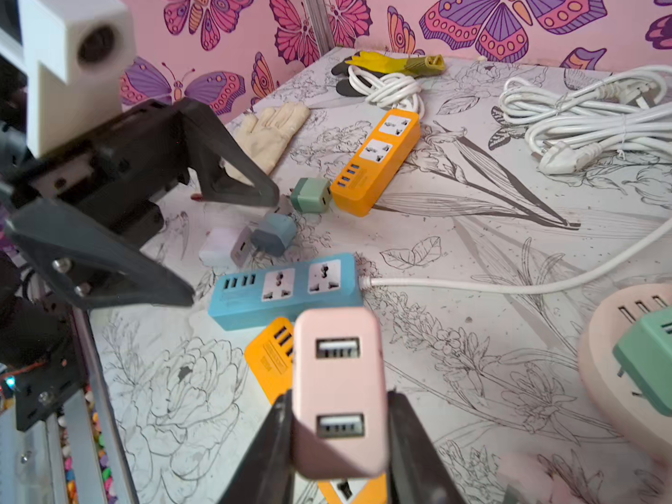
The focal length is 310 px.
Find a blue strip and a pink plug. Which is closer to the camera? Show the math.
Blue strip: pixel (283, 289), depth ≈ 31.9 cm
Pink plug: pixel (339, 347), depth ≈ 8.8 cm
Depths: 8.8 < 31.9
Answer: pink plug
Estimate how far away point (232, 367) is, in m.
0.315
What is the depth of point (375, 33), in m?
0.728
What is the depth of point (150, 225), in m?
0.196
